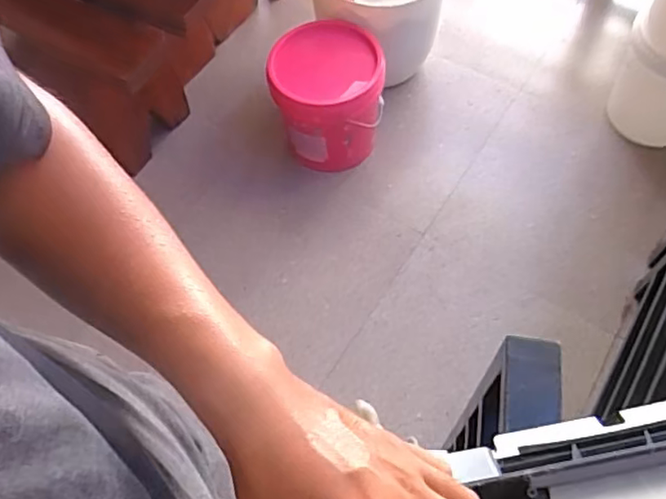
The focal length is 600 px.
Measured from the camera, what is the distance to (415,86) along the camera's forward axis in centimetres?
192.6

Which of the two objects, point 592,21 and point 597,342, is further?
point 592,21

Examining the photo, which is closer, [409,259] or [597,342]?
[597,342]

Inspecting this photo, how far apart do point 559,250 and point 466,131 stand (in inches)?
19.13

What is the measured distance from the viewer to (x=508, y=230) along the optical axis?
1.671m

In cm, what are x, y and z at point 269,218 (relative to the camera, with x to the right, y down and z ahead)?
(-18.4, -8.9, 174.7)

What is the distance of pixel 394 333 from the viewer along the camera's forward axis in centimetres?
151.1

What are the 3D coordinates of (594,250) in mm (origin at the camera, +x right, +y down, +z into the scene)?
(696, 3, 1599)

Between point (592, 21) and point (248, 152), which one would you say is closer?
point (248, 152)

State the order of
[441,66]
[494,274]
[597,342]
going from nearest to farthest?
[597,342], [494,274], [441,66]

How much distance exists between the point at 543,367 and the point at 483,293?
40.80 inches

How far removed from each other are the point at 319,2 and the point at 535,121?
75.5 cm

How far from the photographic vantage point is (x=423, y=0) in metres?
1.663

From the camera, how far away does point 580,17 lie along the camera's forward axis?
210.8 centimetres

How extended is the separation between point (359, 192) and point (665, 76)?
845mm

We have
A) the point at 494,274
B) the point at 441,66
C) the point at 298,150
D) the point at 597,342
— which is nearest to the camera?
the point at 597,342

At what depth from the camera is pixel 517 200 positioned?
171.6 cm

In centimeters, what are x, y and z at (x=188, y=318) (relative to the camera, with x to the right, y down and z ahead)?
(-7.8, 3.7, 32.2)

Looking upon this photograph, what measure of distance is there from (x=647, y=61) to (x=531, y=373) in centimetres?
131.3

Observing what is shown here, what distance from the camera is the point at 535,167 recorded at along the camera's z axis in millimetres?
1773

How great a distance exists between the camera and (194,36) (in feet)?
5.188

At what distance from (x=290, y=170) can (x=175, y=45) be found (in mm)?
496

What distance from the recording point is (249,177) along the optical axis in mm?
1858
